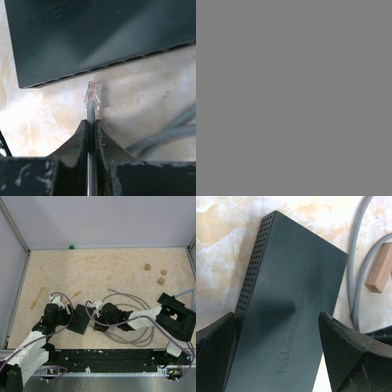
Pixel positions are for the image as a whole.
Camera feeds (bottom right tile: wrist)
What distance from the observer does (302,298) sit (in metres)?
0.17

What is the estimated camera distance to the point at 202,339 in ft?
0.28

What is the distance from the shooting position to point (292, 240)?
0.508 ft

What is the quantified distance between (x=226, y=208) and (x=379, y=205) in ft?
0.76

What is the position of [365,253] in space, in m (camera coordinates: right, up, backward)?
(0.102, 0.058, -0.262)

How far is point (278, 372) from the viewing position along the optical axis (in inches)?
6.35

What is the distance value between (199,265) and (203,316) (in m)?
0.04

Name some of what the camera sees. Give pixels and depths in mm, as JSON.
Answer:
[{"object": "wooden block", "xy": [381, 267], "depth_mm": 264}]

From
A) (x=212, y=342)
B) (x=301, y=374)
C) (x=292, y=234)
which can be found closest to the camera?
(x=212, y=342)

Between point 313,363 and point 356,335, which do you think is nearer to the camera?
point 356,335

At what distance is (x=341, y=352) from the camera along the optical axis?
0.10 metres

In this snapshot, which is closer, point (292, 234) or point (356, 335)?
point (356, 335)

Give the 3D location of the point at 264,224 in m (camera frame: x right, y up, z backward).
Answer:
(-0.026, 0.060, -0.152)

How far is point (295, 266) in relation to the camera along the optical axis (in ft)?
0.52

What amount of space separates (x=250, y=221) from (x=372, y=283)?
18.9 cm

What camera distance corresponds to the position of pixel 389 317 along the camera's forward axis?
321mm

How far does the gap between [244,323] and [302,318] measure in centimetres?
5.9

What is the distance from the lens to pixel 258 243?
15.3cm
